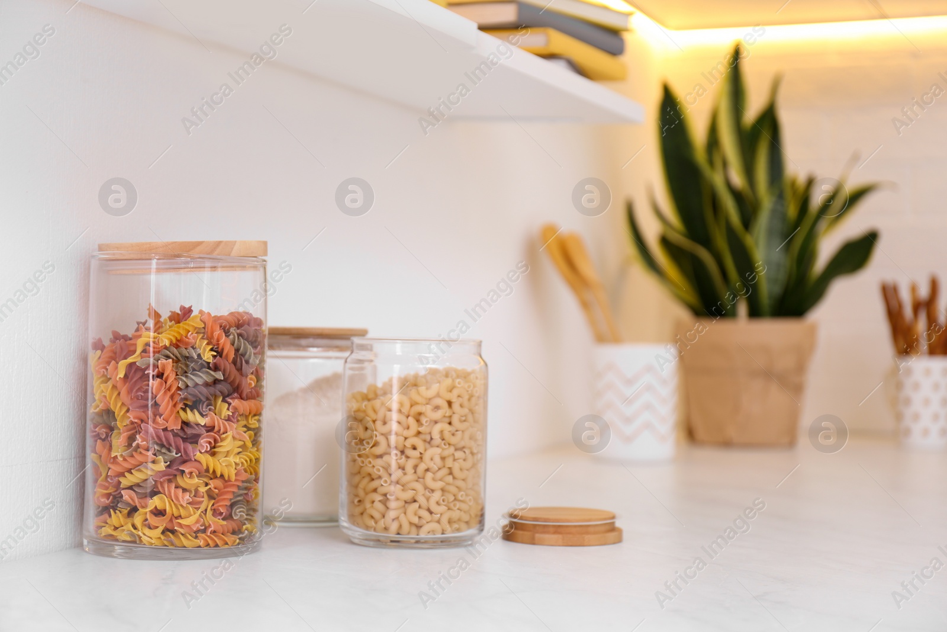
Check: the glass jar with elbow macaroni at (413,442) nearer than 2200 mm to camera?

yep

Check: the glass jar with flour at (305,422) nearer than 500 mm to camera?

nope

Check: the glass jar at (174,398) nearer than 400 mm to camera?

nope

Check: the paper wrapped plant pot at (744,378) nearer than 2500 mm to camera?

yep

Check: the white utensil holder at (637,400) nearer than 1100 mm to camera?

nope

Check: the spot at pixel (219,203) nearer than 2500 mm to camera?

yep

